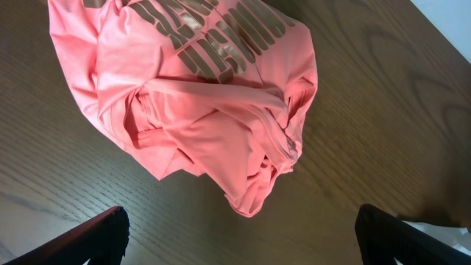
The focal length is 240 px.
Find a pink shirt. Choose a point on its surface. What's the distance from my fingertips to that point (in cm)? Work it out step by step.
Where the fingertips would meet: pixel (234, 217), depth ≈ 9.5 cm
Pink shirt: pixel (190, 73), depth ≈ 26.0 cm
Forward = object depth - fingertip depth = 26.0 - 9.5 = 16.5 cm
Right of the fingertips ≈ -5.0 cm
Down from the fingertips ≈ -9.8 cm
Distance = sqrt(forward^2 + right^2 + down^2) = sqrt(16.5^2 + (-5.0)^2 + (-9.8)^2) = 19.8 cm
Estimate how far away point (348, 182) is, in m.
0.363
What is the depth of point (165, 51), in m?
0.245
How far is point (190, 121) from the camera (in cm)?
27.9
